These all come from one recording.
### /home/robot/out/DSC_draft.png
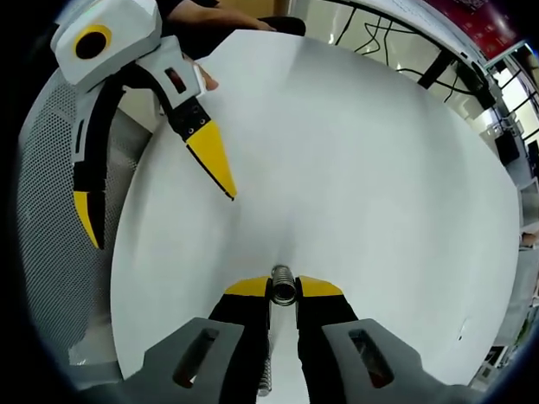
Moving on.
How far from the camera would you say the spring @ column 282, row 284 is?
The spring @ column 282, row 284 sits about 10 cm away.
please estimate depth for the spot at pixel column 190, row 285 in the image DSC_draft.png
It's about 14 cm away.
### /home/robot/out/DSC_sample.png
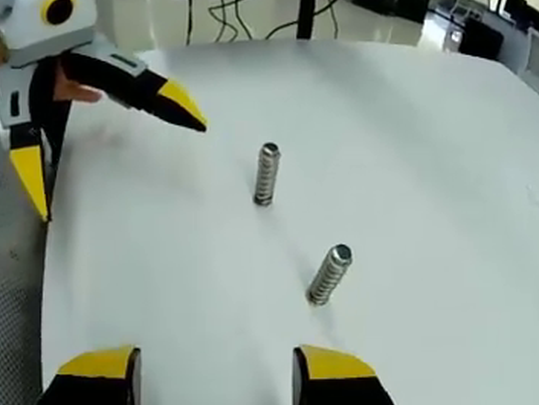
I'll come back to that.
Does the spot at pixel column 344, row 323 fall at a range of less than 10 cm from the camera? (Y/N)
N
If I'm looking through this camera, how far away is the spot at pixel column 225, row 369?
Approximately 18 cm.
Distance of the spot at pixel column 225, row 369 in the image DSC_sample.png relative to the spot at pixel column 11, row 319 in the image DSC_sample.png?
Estimated: 17 cm.
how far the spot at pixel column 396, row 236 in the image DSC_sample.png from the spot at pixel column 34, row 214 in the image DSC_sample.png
It's about 33 cm.
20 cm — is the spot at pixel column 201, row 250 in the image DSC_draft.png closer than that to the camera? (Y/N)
Y
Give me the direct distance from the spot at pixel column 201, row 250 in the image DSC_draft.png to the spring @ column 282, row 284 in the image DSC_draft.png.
Roughly 8 cm in a straight line.
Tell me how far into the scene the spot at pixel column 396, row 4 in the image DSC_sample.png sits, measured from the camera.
Roughly 385 cm from the viewpoint.
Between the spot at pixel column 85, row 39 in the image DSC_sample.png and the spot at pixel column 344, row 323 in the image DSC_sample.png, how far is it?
Best guess: 29 cm.
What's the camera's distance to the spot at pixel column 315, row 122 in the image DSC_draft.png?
18 cm.
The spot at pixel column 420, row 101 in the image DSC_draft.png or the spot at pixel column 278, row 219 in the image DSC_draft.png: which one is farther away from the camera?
The spot at pixel column 420, row 101 in the image DSC_draft.png is further.
